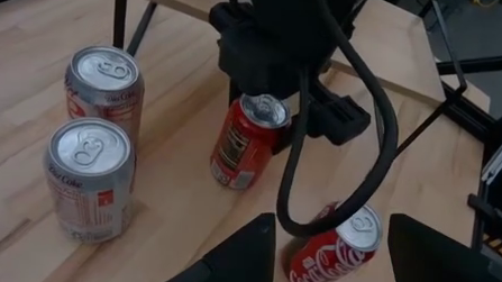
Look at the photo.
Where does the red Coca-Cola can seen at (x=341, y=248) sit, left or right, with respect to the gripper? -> Right
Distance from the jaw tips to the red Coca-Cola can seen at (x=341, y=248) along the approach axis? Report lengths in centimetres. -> 18.7 cm
